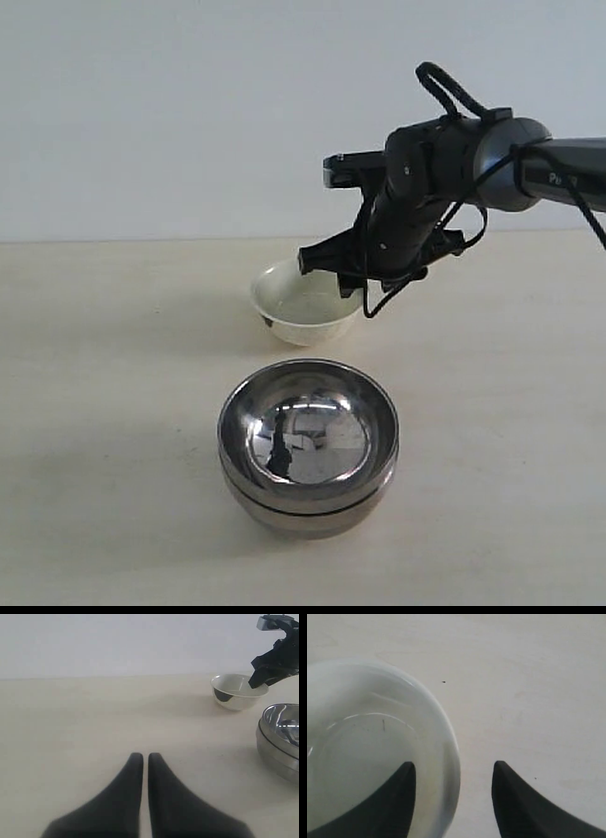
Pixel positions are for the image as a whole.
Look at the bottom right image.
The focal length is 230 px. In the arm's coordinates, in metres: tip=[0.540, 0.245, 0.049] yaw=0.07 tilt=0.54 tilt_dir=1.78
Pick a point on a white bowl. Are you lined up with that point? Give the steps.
White bowl: at (362, 754)
Where the gripper would land: (458, 772)
Gap right in the image ~ -0.070 m
Gap up in the image ~ 0.012 m
Image right, in the arm's axes = (cos(yaw), sin(yaw)) = (cos(0.07), sin(0.07)) = (0.998, 0.070)
Image up, in the arm's axes = (-sin(yaw), cos(yaw)) = (-0.070, 0.998)
Move = gap right * image right + gap up * image up = -0.070 * (0.998, 0.070) + 0.012 * (-0.070, 0.998) = (-0.071, 0.007) m
Target = tip + move = (0.540, 0.245) + (-0.071, 0.007) = (0.469, 0.252) m
Length of the move = sqrt((-0.071)**2 + 0.007**2) = 0.071 m
Lined up (within 0.02 m)? 0.071 >= 0.02, so no
